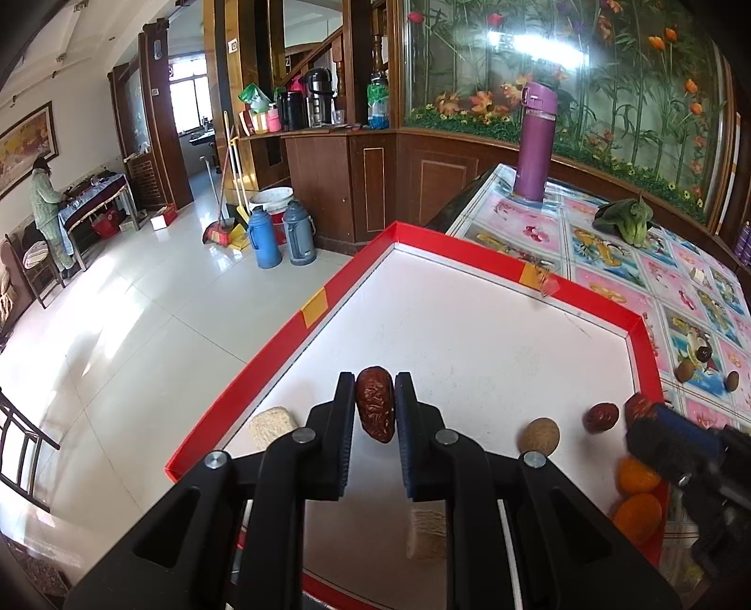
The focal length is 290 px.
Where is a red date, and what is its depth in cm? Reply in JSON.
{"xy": [375, 408], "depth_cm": 11.1}
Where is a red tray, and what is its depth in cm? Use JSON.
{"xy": [424, 236], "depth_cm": 25.7}
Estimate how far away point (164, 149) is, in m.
2.249
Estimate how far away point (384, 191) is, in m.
1.456
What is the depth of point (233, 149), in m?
1.559
